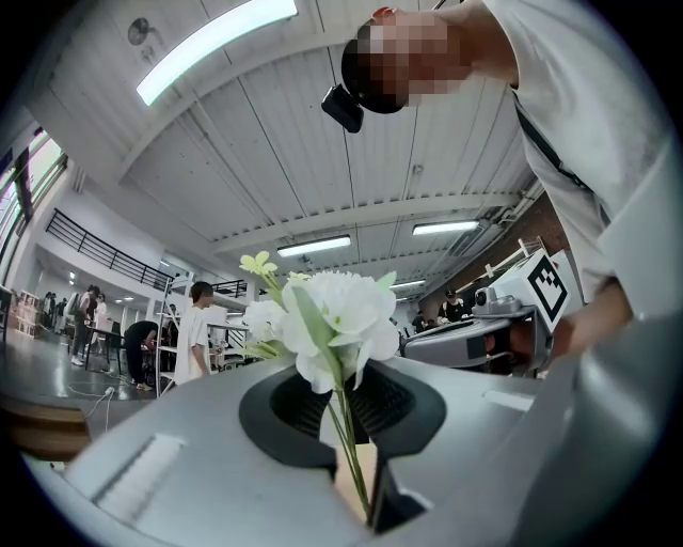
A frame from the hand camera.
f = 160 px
| measured depth of point (320, 137) | 1.32 meters. |
| point (441, 193) observed depth | 2.12 meters. |
| point (449, 191) camera range | 2.07 meters. |
| point (413, 239) distance to camera | 3.30 meters. |
